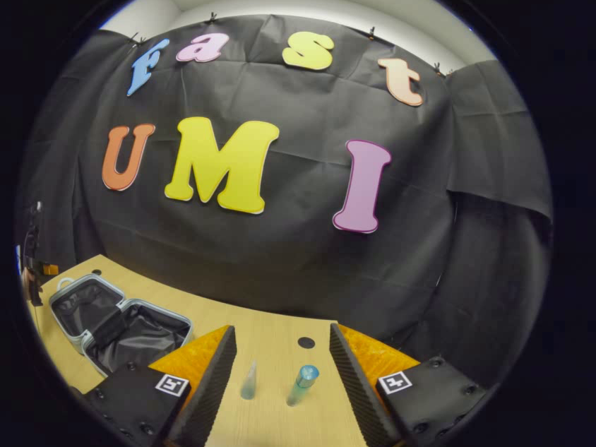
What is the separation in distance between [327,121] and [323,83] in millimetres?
187

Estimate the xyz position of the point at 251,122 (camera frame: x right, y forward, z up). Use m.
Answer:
(-0.147, 0.700, 0.387)

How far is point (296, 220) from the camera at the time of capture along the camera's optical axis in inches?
29.63

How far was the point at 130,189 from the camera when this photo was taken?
72.3 centimetres

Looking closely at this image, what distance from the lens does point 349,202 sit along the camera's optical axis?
75.0 centimetres

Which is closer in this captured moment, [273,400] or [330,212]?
[273,400]

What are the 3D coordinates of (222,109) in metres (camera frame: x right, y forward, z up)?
(-0.248, 0.686, 0.454)

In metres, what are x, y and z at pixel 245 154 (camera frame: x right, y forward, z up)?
(-0.166, 0.719, 0.261)

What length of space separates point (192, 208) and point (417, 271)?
0.879m

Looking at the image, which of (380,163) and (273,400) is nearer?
(273,400)

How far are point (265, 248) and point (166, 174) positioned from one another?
47.3 cm

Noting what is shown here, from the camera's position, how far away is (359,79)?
69.1 centimetres

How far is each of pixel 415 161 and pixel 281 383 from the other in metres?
0.899

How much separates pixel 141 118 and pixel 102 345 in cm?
89.1

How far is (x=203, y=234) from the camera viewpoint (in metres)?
0.755

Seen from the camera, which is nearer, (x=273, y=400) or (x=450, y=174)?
(x=273, y=400)

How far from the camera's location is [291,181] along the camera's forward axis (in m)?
0.740

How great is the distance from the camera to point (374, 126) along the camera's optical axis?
727mm

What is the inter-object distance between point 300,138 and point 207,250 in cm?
53.6

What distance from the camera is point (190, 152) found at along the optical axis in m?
0.701

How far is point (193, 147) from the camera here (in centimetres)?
70.0
